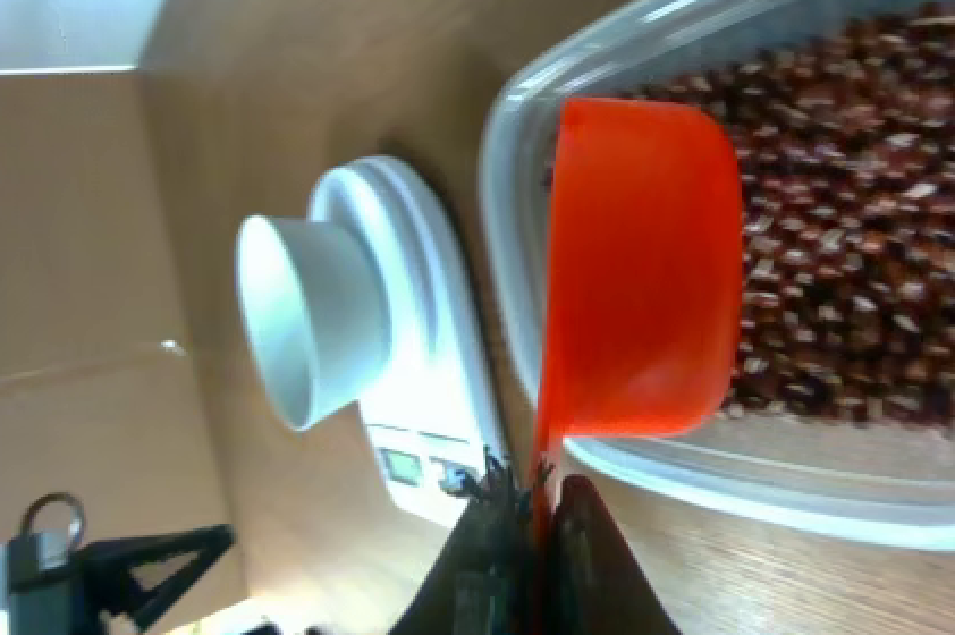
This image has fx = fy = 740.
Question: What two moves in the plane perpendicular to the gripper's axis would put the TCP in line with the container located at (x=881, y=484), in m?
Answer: right by 0.065 meters, down by 0.033 meters

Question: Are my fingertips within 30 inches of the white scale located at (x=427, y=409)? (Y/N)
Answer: Y

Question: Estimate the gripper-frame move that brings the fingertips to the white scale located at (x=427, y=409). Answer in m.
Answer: left by 0.070 meters, down by 0.185 meters, forward by 0.263 meters

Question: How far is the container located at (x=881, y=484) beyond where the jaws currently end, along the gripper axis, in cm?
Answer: ~4.1 centimeters

